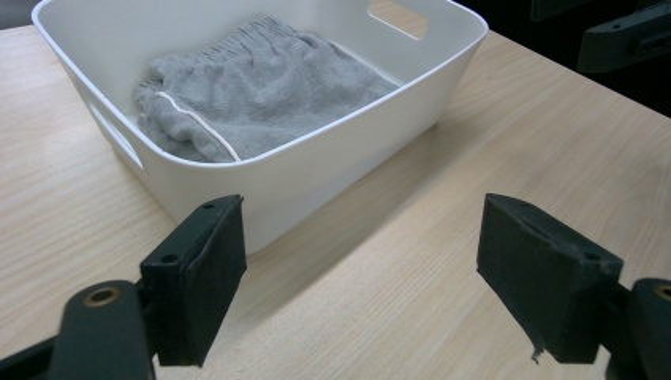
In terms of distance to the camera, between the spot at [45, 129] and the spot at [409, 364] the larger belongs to the spot at [45, 129].
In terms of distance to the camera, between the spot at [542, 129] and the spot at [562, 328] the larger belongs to the spot at [542, 129].
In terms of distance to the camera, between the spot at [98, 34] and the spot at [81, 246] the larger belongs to the spot at [98, 34].
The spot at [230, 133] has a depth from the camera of 0.186 m.
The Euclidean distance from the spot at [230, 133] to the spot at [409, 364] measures 0.162 m.
